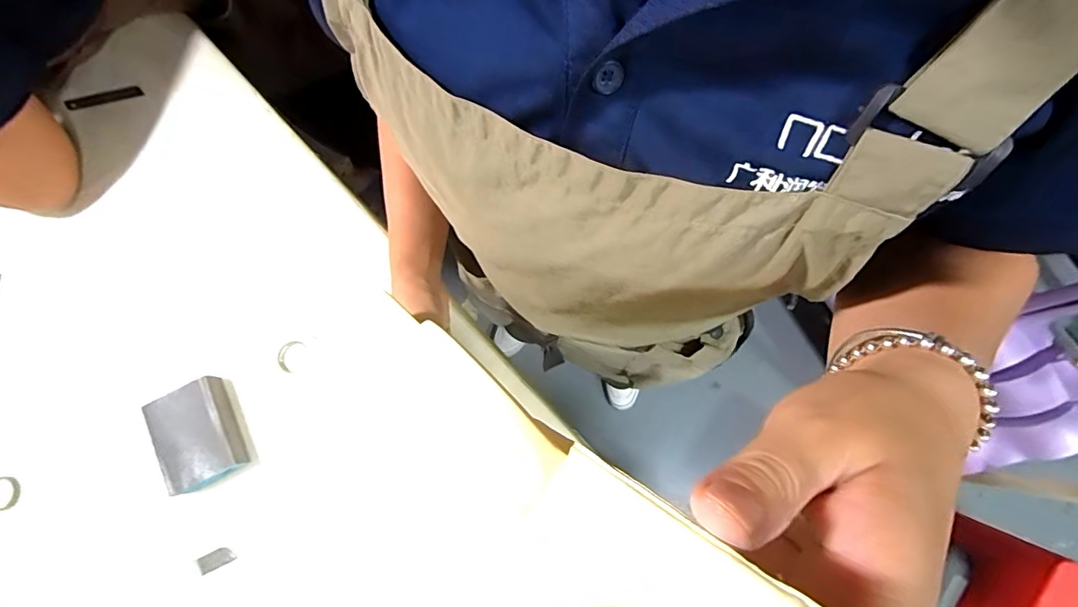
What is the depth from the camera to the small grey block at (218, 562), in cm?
46.1
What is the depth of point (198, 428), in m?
0.461
